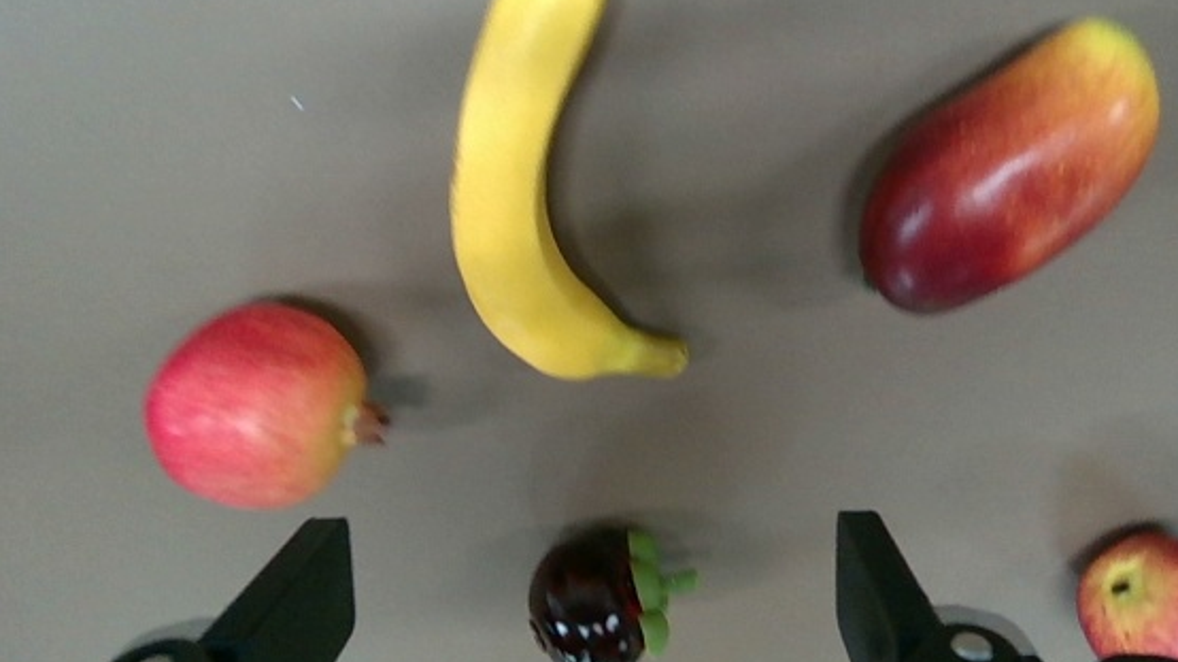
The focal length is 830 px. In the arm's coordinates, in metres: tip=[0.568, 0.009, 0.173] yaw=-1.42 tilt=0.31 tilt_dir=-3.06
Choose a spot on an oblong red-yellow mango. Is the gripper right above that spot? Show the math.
Oblong red-yellow mango: pixel (1006, 158)
Going straight down, the gripper lands at: (634, 203)
Gap right in the picture ~ 0.125 m
Gap up in the picture ~ 0.034 m
Picture right, in the arm's axes = (cos(yaw), sin(yaw)) = (cos(-1.42), sin(-1.42)) = (0.150, -0.989)
Picture up, in the arm's axes = (-sin(yaw), cos(yaw)) = (0.989, 0.150)
Move = gap right * picture right + gap up * picture up = 0.125 * (0.150, -0.989) + 0.034 * (0.989, 0.150) = (0.052, -0.119) m
Target = tip + move = (0.568, 0.009) + (0.052, -0.119) = (0.620, -0.110) m
Distance to move = sqrt(0.052**2 + (-0.119)**2) = 0.130 m
Lined up (within 0.02 m)? 0.130 >= 0.02, so no
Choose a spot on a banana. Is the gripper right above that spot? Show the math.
Banana: pixel (522, 158)
Going straight down, the gripper lands at: (634, 203)
Gap right in the picture ~ -0.038 m
Gap up in the picture ~ 0.029 m
Picture right, in the arm's axes = (cos(yaw), sin(yaw)) = (cos(-1.42), sin(-1.42)) = (0.150, -0.989)
Picture up, in the arm's axes = (-sin(yaw), cos(yaw)) = (0.989, 0.150)
Move = gap right * picture right + gap up * picture up = -0.038 * (0.150, -0.989) + 0.029 * (0.989, 0.150) = (0.023, 0.042) m
Target = tip + move = (0.568, 0.009) + (0.023, 0.042) = (0.591, 0.051) m
Distance to move = sqrt(0.023**2 + 0.042**2) = 0.048 m
Lined up (within 0.02 m)? 0.048 >= 0.02, so no
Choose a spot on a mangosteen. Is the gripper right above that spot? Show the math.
Mangosteen: pixel (596, 603)
Going straight down, the gripper lands at: (634, 203)
Gap right in the picture ~ -0.018 m
Gap up in the picture ~ -0.166 m
Picture right, in the arm's axes = (cos(yaw), sin(yaw)) = (cos(-1.42), sin(-1.42)) = (0.150, -0.989)
Picture up, in the arm's axes = (-sin(yaw), cos(yaw)) = (0.989, 0.150)
Move = gap right * picture right + gap up * picture up = -0.018 * (0.150, -0.989) + (-0.166) * (0.989, 0.150) = (-0.167, -0.007) m
Target = tip + move = (0.568, 0.009) + (-0.167, -0.007) = (0.401, 0.002) m
Distance to move = sqrt((-0.167)**2 + (-0.007)**2) = 0.167 m
Lined up (within 0.02 m)? 0.167 >= 0.02, so no
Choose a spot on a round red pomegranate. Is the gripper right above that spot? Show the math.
Round red pomegranate: pixel (254, 401)
Going straight down, the gripper lands at: (634, 203)
Gap right in the picture ~ -0.135 m
Gap up in the picture ~ -0.050 m
Picture right, in the arm's axes = (cos(yaw), sin(yaw)) = (cos(-1.42), sin(-1.42)) = (0.150, -0.989)
Picture up, in the arm's axes = (-sin(yaw), cos(yaw)) = (0.989, 0.150)
Move = gap right * picture right + gap up * picture up = -0.135 * (0.150, -0.989) + (-0.050) * (0.989, 0.150) = (-0.070, 0.126) m
Target = tip + move = (0.568, 0.009) + (-0.070, 0.126) = (0.498, 0.135) m
Distance to move = sqrt((-0.070)**2 + 0.126**2) = 0.144 m
Lined up (within 0.02 m)? 0.144 >= 0.02, so no
